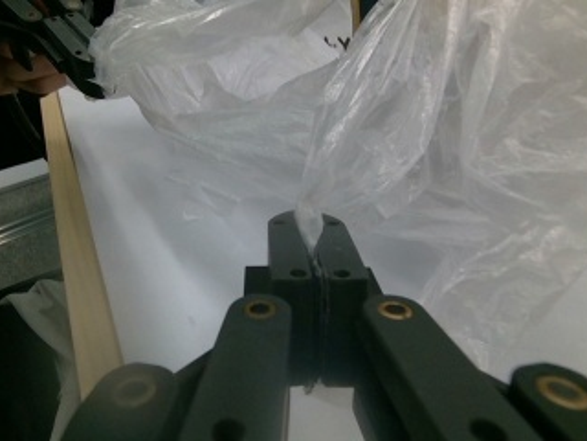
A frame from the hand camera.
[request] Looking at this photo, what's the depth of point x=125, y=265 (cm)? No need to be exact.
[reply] 24 cm
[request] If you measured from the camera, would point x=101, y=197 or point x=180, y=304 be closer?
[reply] Point x=180, y=304
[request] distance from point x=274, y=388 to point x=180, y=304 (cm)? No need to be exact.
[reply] 17 cm
